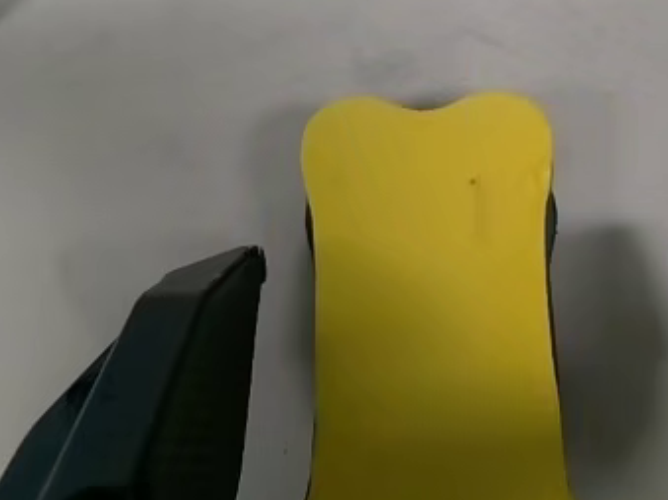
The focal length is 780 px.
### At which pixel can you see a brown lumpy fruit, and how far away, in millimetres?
Not in this picture.

### Give a pixel on the eraser, and its distance along the optical axis in millimetres.
[438, 371], 90 mm

